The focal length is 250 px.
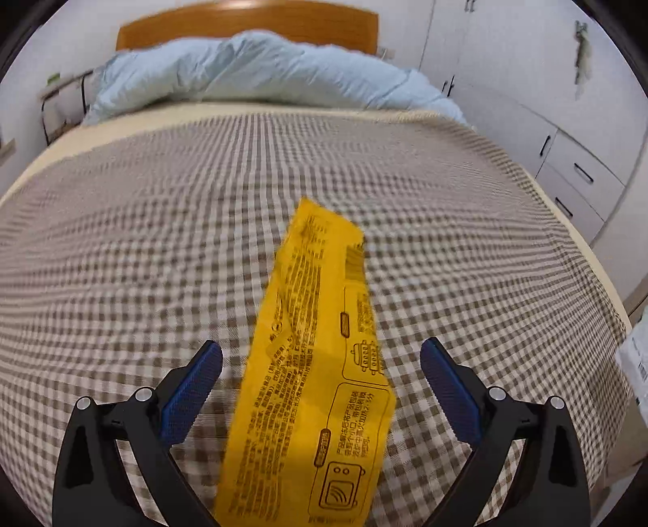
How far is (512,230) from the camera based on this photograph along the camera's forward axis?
11.17 inches

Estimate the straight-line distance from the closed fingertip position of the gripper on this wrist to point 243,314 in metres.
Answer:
0.056

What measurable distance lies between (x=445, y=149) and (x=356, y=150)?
26.4 centimetres

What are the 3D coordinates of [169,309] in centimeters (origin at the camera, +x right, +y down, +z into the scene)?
(-10.5, 2.5, 14.9)

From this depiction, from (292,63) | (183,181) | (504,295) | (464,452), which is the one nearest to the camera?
(464,452)

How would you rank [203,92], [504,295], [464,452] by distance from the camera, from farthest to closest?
[203,92], [504,295], [464,452]

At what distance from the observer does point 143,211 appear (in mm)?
212

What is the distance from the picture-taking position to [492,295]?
7.88 inches

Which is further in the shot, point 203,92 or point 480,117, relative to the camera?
point 480,117

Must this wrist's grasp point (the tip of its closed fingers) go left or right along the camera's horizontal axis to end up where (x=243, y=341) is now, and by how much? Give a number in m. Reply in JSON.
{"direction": "left", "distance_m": 0.047}

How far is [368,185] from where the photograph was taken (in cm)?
28.5

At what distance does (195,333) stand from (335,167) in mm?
261

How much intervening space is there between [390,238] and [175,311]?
0.191 m

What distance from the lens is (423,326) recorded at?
0.559 feet

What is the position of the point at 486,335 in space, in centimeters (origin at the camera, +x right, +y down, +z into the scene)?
(13.8, 5.2, 17.0)

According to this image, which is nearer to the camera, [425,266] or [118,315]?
[118,315]

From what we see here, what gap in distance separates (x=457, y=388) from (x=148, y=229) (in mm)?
261

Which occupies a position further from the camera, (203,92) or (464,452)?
(203,92)

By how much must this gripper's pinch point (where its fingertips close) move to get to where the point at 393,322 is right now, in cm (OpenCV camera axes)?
(5.2, 0.1, 3.9)

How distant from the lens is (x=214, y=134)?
365 millimetres

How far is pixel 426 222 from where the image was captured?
0.253 metres

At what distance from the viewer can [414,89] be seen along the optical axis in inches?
21.25

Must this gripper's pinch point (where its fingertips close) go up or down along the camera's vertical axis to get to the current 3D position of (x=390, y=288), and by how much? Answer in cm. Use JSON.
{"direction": "up", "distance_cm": 2.3}

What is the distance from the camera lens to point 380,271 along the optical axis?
19.9 cm

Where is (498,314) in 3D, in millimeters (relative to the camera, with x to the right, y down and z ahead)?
(166, 39, 186)
